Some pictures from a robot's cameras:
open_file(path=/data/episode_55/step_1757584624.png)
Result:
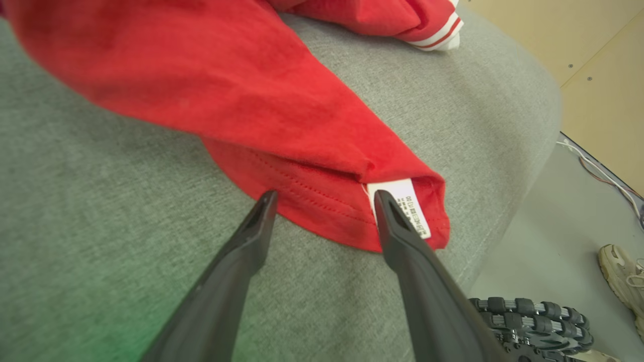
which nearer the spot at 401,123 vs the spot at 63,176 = the spot at 63,176
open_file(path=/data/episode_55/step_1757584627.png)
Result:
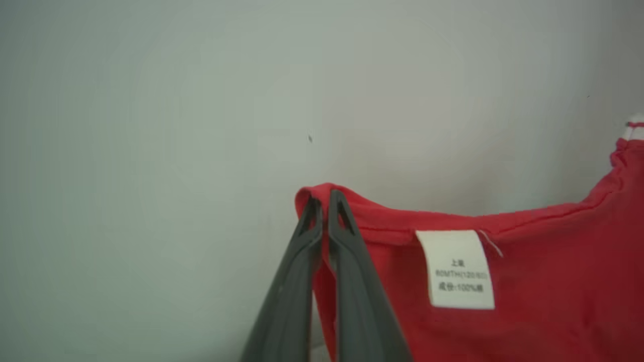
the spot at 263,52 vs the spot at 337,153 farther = the spot at 337,153
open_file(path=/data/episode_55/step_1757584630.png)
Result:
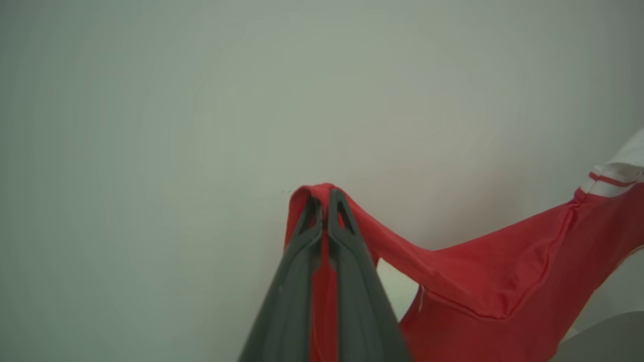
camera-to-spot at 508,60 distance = 31 cm
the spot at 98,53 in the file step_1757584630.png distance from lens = 18 cm
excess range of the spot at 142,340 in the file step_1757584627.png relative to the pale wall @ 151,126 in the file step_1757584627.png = 9 cm
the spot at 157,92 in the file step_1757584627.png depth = 23 cm
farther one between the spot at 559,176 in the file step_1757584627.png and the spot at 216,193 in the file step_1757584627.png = the spot at 559,176 in the file step_1757584627.png
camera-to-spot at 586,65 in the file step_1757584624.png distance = 90 cm
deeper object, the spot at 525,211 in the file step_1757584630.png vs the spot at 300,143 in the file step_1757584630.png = the spot at 525,211 in the file step_1757584630.png
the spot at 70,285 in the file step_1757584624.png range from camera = 7 cm
